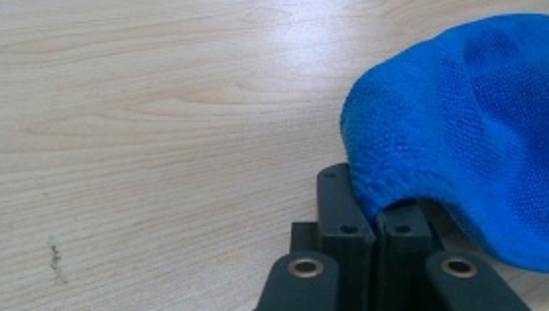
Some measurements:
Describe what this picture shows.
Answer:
A dark gripper pinches a blue textured cloth above a light wood-grain surface that has a small dark mark on it.
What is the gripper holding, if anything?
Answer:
a blue cloth
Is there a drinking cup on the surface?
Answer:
No, there is no cup in view.
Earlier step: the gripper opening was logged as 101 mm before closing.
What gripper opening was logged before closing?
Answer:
101 mm
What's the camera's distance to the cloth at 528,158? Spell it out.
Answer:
seventeen centimetres
